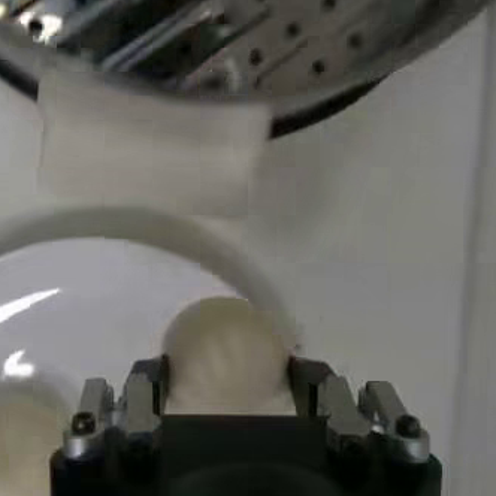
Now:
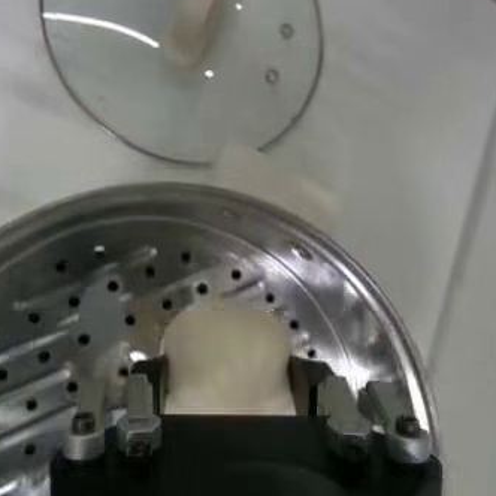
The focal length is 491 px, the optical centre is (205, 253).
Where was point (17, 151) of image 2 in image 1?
out of view
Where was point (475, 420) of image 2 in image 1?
out of view
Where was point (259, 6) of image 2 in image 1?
out of view
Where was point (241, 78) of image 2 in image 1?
out of view
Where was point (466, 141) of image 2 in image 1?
out of view
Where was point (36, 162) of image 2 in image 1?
out of view
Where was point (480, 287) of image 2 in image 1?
out of view
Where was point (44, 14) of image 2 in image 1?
out of view
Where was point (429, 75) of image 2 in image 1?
out of view
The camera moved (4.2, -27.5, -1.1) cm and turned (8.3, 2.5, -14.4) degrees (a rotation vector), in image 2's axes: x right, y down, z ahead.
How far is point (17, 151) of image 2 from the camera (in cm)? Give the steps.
In image 1: out of view, so can't triangulate
Depth ≈ 42.2 cm
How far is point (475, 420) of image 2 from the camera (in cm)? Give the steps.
In image 1: out of view, so can't triangulate
Depth ≈ 44.4 cm
